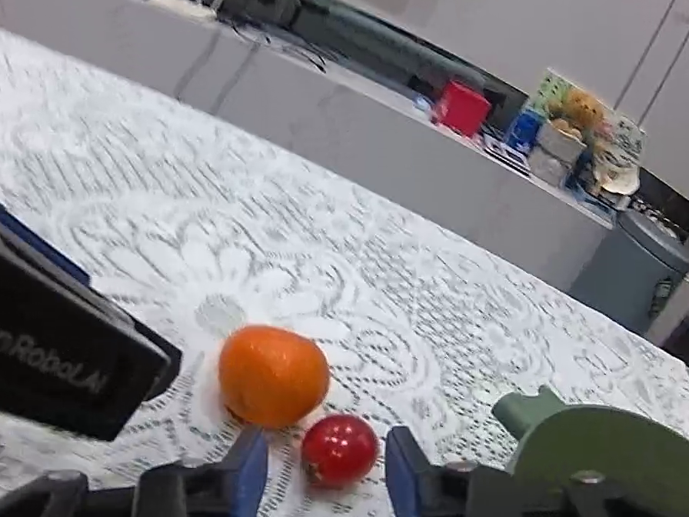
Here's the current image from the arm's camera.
1. Camera distance of the orange?
Options: 134 mm | 633 mm | 225 mm | 378 mm
225 mm
2. Can you tell how far the small red fruit is from the camera?
Options: 223 mm | 111 mm | 903 mm | 449 mm
223 mm
3. open gripper how much for the orange?
Options: 46 mm | 14 mm | 26 mm
46 mm
4. How far away from the viewer does the green bowl sit?
Options: 105 mm | 219 mm
219 mm
5. Taking depth into account, what's the distance between the green bowl at [647, 462] and the orange at [274, 375]?
Options: 357 mm | 166 mm
166 mm
